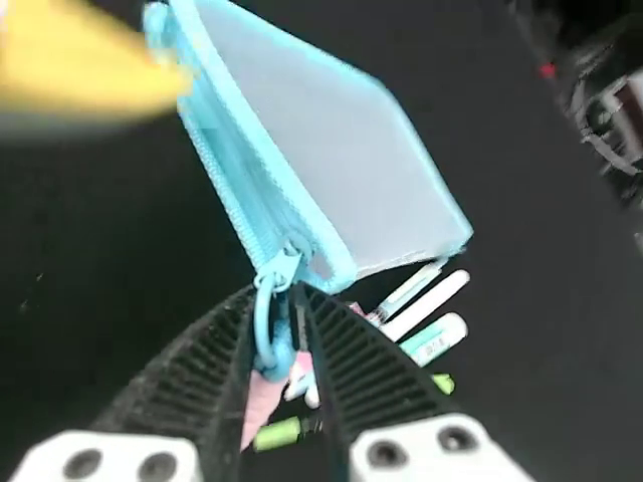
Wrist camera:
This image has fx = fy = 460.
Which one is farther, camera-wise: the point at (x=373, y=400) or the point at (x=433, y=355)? point at (x=433, y=355)
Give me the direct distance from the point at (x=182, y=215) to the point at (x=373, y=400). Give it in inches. 8.3
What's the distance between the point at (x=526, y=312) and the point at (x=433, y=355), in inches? 3.7
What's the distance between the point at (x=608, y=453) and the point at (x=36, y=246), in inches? 17.2
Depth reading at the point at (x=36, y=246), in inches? 9.7
